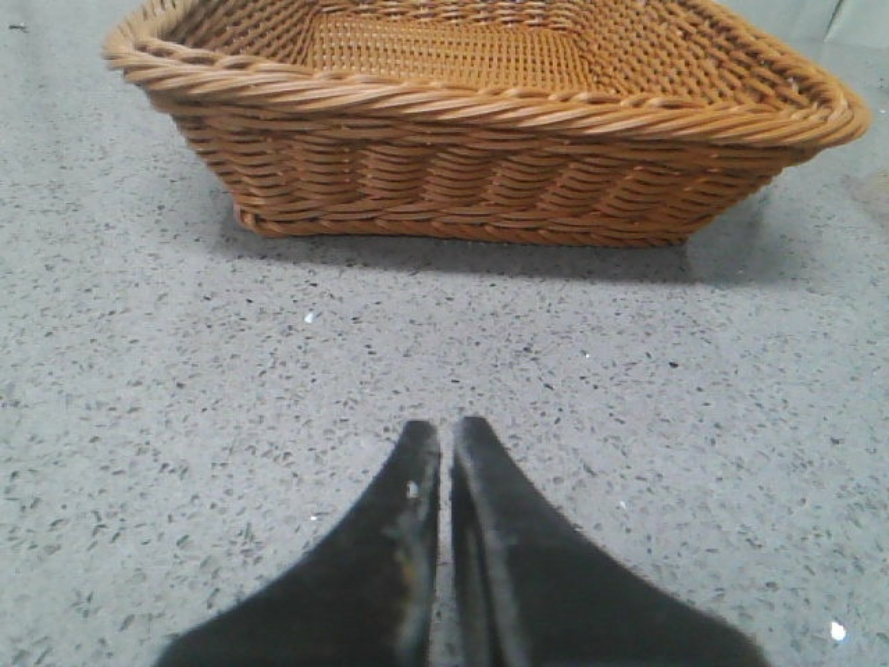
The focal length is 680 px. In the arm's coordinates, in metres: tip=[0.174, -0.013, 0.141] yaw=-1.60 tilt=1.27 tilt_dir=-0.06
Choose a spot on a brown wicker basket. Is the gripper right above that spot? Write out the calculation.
Brown wicker basket: at (474, 168)
Spot straight below the gripper: (418, 616)
Gap right in the image ≈ 0.010 m
Gap up in the image ≈ 0.132 m
Image right, in the arm's axes = (cos(yaw), sin(yaw)) = (cos(-1.60), sin(-1.60)) = (-0.029, -1.000)
Image up, in the arm's axes = (-sin(yaw), cos(yaw)) = (1.000, -0.029)
Move = gap right · image right + gap up · image up = 0.010 · (-0.029, -1.000) + 0.132 · (1.000, -0.029) = (0.132, -0.014) m
New position = tip + move = (0.174, -0.013) + (0.132, -0.014) = (0.306, -0.027) m
Distance to move = √(0.132² + (-0.014)²) = 0.133 m
Lined up (within 0.02 m)? 0.133 ≥ 0.02, so no
